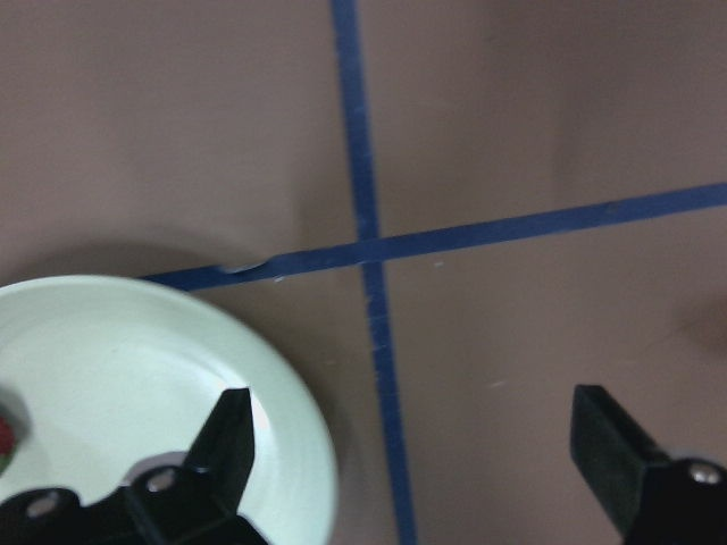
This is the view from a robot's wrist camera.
point <332, 270> depth value (centimeters): 23
closest between point <255, 511> and point <65, 87>: point <65, 87>
point <558, 375> z-depth (centimeters): 25
measured depth of the plate at <114, 362> (centimeters): 23
more remote of point <47, 436> and point <687, 100>: point <47, 436>
point <479, 179> distance from viewpoint (centimeters): 22
